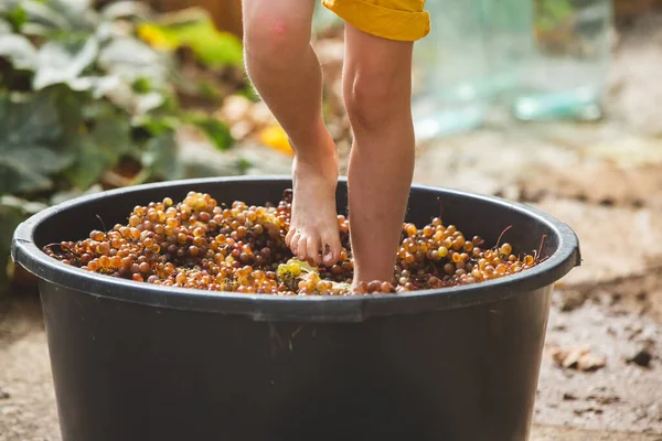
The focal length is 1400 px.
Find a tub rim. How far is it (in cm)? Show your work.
Position in the image: (294, 303)
Edges: (11, 255), (567, 272)
Size in pixels = √((567 − 11)² + (272 − 255)²) = 556 px
True size ≈ 67.0 cm
Depth = focal length × true size / size in pixels = 1400 × 67.0 / 556 = 168.7 cm
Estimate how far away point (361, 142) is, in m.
1.913
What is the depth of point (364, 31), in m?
1.830
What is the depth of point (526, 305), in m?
1.793
